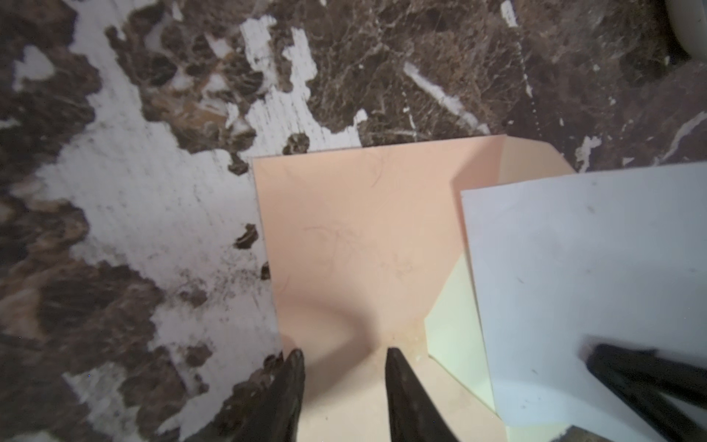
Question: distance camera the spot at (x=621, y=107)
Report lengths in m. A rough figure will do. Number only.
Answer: 0.14

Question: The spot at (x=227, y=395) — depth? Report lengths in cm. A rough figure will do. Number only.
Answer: 9

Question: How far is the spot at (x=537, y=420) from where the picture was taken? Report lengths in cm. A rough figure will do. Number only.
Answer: 13

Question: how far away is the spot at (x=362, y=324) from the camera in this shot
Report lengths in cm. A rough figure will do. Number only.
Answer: 10

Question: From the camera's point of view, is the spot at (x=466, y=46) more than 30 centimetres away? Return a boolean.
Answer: false

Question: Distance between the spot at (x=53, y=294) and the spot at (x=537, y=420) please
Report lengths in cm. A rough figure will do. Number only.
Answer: 21

